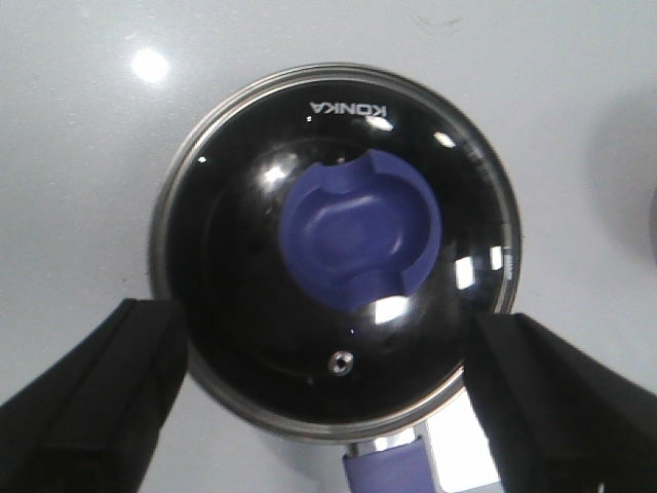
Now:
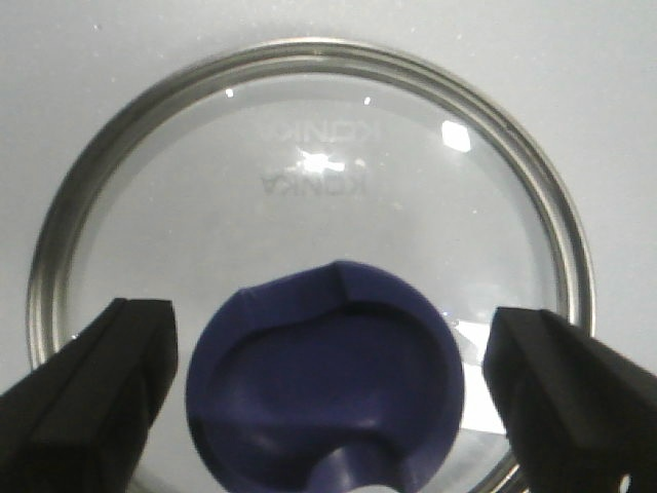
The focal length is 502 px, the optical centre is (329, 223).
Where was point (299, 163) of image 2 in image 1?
out of view
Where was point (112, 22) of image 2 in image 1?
out of view
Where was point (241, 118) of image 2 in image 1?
out of view
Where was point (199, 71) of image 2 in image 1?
out of view
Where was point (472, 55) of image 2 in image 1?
out of view
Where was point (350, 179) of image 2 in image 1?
out of view
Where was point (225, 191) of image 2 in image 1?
out of view
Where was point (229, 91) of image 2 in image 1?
out of view
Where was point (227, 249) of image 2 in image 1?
out of view
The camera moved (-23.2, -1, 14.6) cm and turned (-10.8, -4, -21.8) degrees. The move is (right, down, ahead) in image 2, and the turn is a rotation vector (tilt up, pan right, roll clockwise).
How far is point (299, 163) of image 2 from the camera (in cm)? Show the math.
In image 1: out of view, so can't triangulate
Estimated depth ~ 16.3 cm
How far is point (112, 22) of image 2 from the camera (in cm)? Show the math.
In image 1: out of view, so can't triangulate
Estimated depth ~ 15.7 cm
